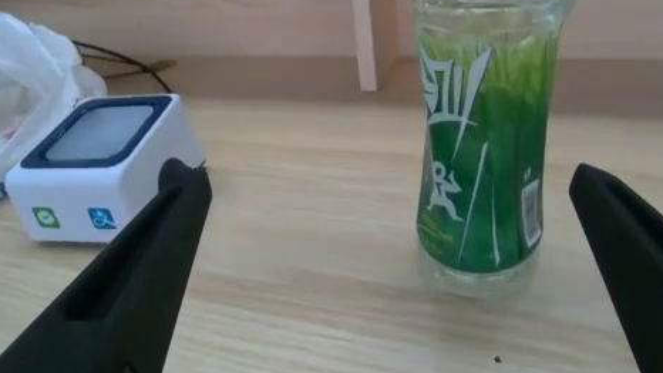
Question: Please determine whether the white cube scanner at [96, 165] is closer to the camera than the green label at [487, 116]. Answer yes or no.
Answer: no

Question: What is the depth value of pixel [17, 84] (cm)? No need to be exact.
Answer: 57 centimeters

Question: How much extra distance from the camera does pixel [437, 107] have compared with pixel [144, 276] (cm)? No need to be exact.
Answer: 13 centimeters

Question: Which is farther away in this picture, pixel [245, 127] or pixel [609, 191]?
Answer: pixel [245, 127]

